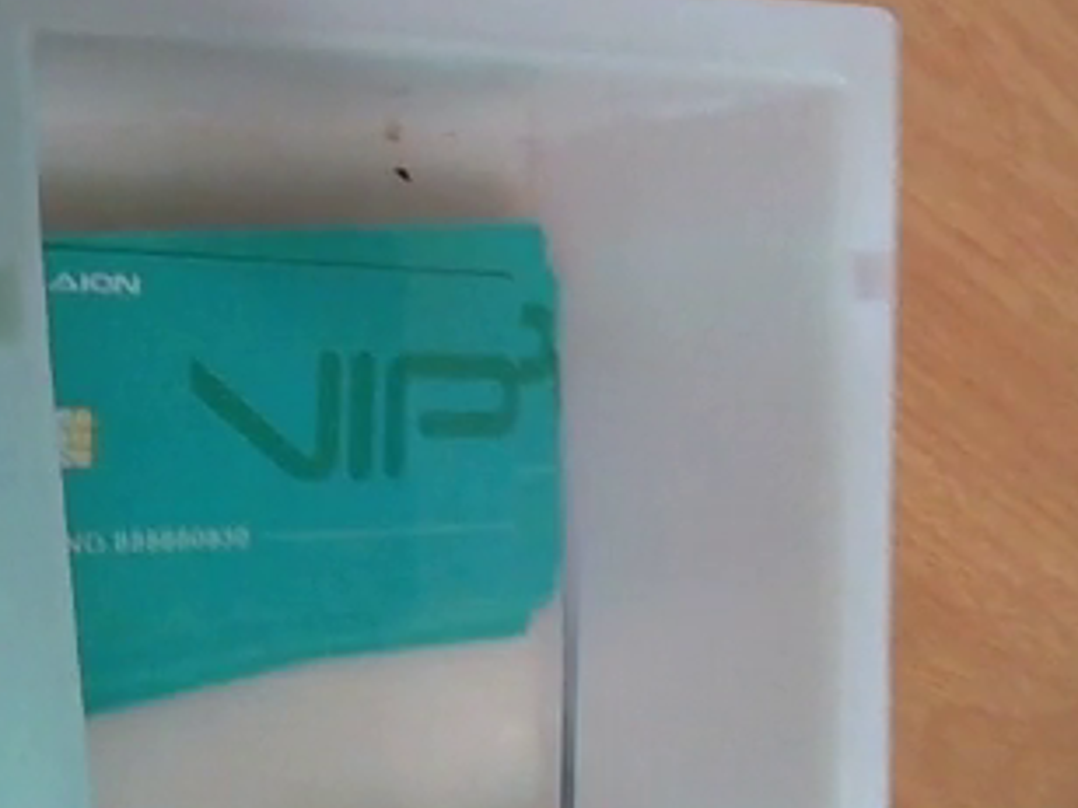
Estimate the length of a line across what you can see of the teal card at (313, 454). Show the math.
Real span ≈ 6.7 cm
Opposite edges: (295, 233), (330, 655)
Span in the image = √((330 − 295)² + (655 − 233)²) = 423 px
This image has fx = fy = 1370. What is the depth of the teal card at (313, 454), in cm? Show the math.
Distance from the camera = focal length × real span / span in the image = 1370 × 6.7 / 423 = 21.7 cm
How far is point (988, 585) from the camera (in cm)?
31.8
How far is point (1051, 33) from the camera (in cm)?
30.9
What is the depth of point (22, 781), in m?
0.129
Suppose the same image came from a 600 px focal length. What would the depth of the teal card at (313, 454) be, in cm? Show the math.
Distance from the camera = focal length × real span / span in the image = 600 × 6.7 / 423 = 9.5 cm
